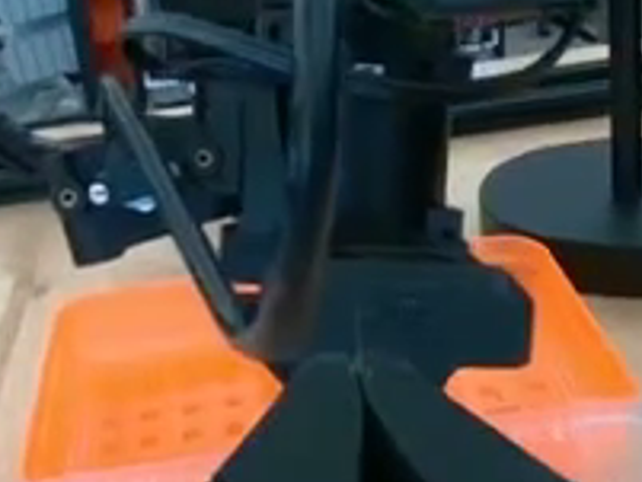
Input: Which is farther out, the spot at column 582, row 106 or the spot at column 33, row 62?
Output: The spot at column 33, row 62
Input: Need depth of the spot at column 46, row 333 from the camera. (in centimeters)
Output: Roughly 50.0cm
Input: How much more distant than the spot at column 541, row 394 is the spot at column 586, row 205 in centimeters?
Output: Roughly 10.6cm
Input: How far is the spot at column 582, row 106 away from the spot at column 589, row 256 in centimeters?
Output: Roughly 24.7cm
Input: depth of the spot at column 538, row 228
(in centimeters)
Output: Roughly 49.0cm
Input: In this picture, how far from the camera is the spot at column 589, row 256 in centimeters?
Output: Roughly 47.2cm
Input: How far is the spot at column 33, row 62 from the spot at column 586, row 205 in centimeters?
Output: Roughly 217.4cm
